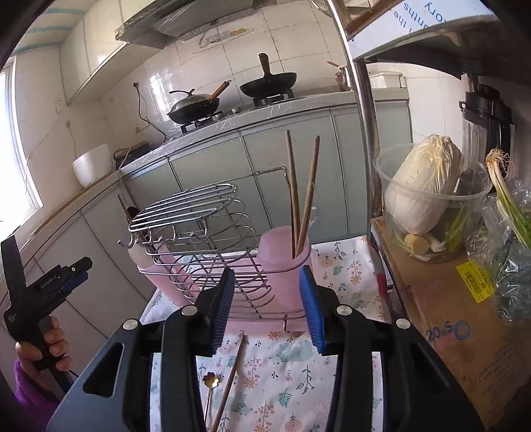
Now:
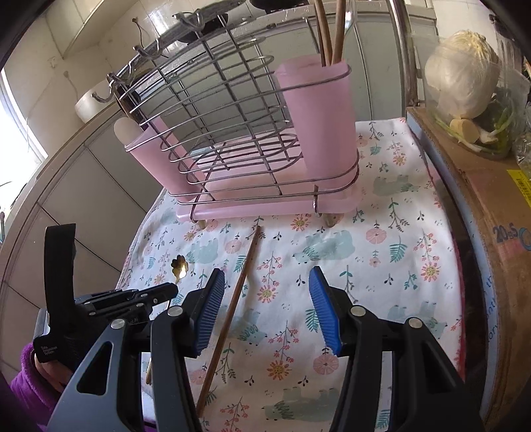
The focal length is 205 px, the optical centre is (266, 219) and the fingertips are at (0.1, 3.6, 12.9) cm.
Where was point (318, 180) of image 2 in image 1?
[287, 313]
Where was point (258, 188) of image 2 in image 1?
[244, 312]
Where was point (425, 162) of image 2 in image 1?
[378, 279]
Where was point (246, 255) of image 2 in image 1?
[235, 356]
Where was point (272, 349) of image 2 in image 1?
[256, 417]
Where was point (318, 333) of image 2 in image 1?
[287, 407]
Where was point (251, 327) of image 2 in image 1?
[241, 404]
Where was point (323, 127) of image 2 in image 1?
[289, 289]
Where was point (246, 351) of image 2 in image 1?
[238, 419]
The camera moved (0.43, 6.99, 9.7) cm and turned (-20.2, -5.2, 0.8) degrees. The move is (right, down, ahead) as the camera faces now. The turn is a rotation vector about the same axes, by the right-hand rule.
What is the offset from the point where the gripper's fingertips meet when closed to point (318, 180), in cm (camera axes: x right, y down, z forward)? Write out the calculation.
Match in image 1: (287, 313)
Lens distortion: too large to triangulate
Depth by eye ≈ 19.5 cm
Right of the camera ≈ 5.1 cm
Down from the camera ≈ -3.8 cm
From the fingertips = (right, down, depth) - fingertips = (5.1, -3.8, 19.5) - (0.1, 3.6, 12.9) = (5.0, -7.4, 6.6) cm
Between the fingers? no
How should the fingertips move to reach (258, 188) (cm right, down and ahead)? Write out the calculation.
Match in image 1: (244, 312)
Lens distortion: too large to triangulate
Depth by eye ≈ 25.0 cm
Right of the camera = (x - centre x) * depth / focal length = (258 - 266) * 25.0 / 205 = -1.0 cm
Down from the camera = (y - centre y) * depth / focal length = (188 - 219) * 25.0 / 205 = -3.8 cm
From the fingertips = (right, down, depth) - fingertips = (-1.0, -3.8, 25.0) - (0.1, 3.6, 12.9) = (-1.1, -7.4, 12.1) cm
Between the fingers? no
